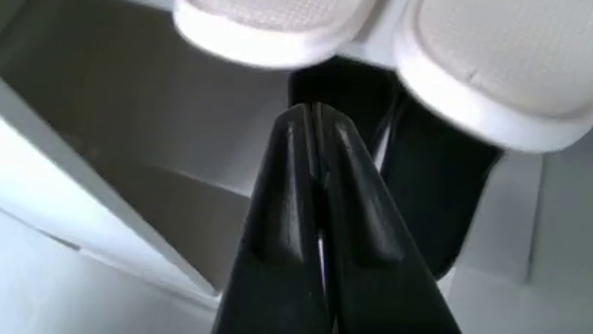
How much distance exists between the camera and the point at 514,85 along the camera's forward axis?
0.184 metres

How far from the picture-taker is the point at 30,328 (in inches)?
31.02

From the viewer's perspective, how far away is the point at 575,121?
0.185m

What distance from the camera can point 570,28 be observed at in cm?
19.5

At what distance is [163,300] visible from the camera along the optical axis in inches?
30.79

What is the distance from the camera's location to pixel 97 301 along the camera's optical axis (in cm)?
79.3

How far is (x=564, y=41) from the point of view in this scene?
193 millimetres

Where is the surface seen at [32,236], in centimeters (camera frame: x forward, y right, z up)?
(85.3, -49.2, -12.9)

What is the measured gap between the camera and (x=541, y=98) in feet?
0.607

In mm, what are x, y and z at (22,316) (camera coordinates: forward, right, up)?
(796, -474, -257)

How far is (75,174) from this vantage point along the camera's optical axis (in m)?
0.309
